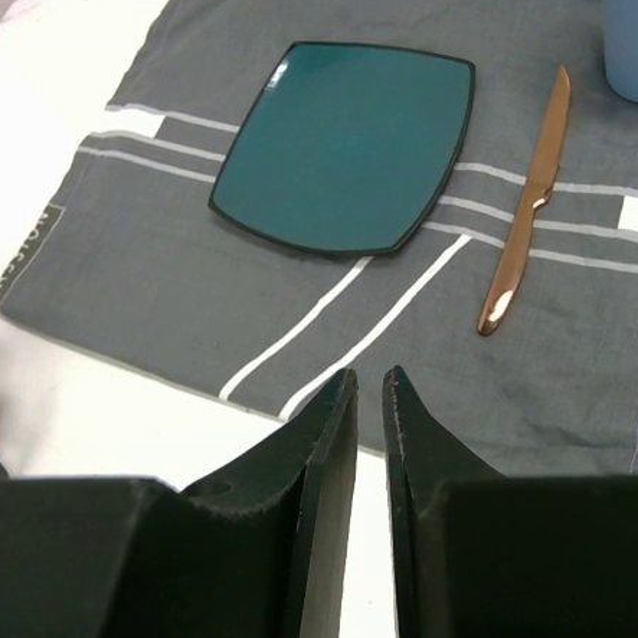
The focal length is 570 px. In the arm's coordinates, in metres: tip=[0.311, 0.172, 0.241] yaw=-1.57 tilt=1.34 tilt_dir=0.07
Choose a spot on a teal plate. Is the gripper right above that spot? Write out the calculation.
Teal plate: pixel (347, 146)
Spot straight below the gripper: (479, 489)
Gap right in the picture ≈ -0.077 m
Gap up in the picture ≈ 0.249 m
Picture right, in the arm's axes = (cos(yaw), sin(yaw)) = (cos(-1.57), sin(-1.57)) = (0.001, -1.000)
Picture up, in the arm's axes = (-sin(yaw), cos(yaw)) = (1.000, 0.001)
Move = gap right × picture right + gap up × picture up = -0.077 × (0.001, -1.000) + 0.249 × (1.000, 0.001) = (0.249, 0.077) m
New position = tip + move = (0.311, 0.172) + (0.249, 0.077) = (0.560, 0.249) m
Length of the move = √(0.249² + 0.077²) = 0.261 m
Lined up (within 0.02 m)? 0.261 ≥ 0.02, so no
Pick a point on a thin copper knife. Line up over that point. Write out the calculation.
Thin copper knife: pixel (546, 163)
Spot straight below the gripper: (479, 489)
Gap right in the picture ≈ 0.064 m
Gap up in the picture ≈ 0.208 m
Picture right, in the arm's axes = (cos(yaw), sin(yaw)) = (cos(-1.57), sin(-1.57)) = (0.001, -1.000)
Picture up, in the arm's axes = (-sin(yaw), cos(yaw)) = (1.000, 0.001)
Move = gap right × picture right + gap up × picture up = 0.064 × (0.001, -1.000) + 0.208 × (1.000, 0.001) = (0.208, -0.064) m
New position = tip + move = (0.311, 0.172) + (0.208, -0.064) = (0.519, 0.108) m
Length of the move = √(0.208² + (-0.064)²) = 0.218 m
Lined up to begin with (within 0.02 m)? 0.218 ≥ 0.02, so no
